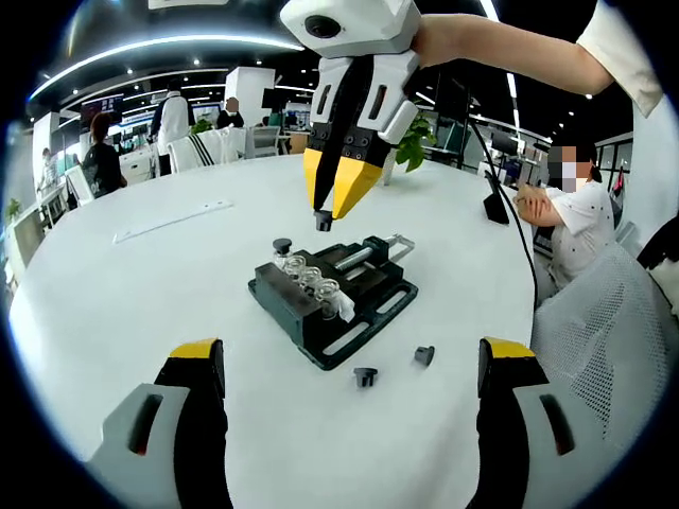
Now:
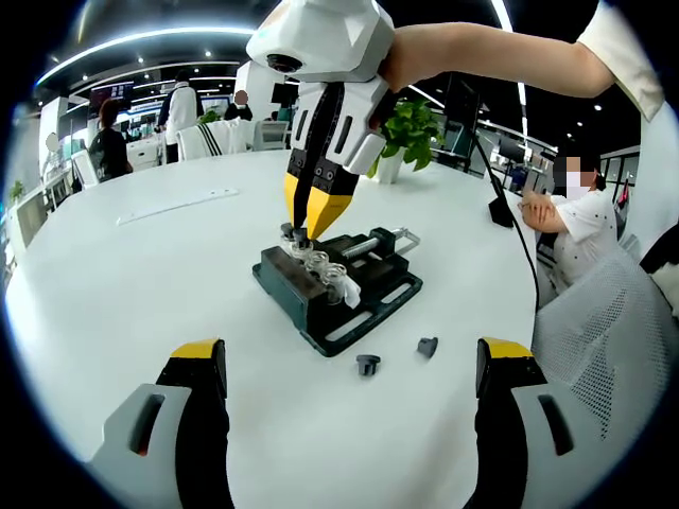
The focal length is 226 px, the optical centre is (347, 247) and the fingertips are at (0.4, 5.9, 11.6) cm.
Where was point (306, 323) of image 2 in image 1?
[302, 339]
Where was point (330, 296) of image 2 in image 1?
[325, 311]
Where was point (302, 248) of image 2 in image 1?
[295, 265]
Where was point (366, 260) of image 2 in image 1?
[361, 268]
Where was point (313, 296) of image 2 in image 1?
[307, 313]
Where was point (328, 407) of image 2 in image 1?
[327, 419]
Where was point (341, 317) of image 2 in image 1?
[337, 330]
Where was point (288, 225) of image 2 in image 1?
[280, 240]
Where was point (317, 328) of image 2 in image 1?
[314, 343]
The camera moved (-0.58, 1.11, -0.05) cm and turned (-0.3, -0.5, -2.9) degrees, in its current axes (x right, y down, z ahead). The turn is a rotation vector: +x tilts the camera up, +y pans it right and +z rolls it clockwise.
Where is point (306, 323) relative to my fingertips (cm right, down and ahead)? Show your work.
In image 1: (302, 339)
Lens distortion: too large to triangulate
Depth by eye ≈ 17.2 cm
Right of the camera ≈ -3.3 cm
Down from the camera ≈ 6.1 cm
Offset = (right, down, depth) - fingertips = (-3.3, 6.1, 17.2) - (0.4, 5.9, 11.6) = (-3.7, 0.2, 5.6) cm
Between the fingers? no
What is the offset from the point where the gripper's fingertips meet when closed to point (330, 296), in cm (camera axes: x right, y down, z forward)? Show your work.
In image 1: (325, 311)
Lens distortion: too large to triangulate
Depth by eye ≈ 17.9 cm
Right of the camera = (x - centre x) · depth / focal length = (330 - 347) · 17.9 / 226 = -1.3 cm
Down from the camera = (y - centre y) · depth / focal length = (296 - 247) · 17.9 / 226 = 3.9 cm
Offset = (right, down, depth) - fingertips = (-1.3, 3.9, 17.9) - (0.4, 5.9, 11.6) = (-1.7, -2.0, 6.3) cm
Between the fingers? no
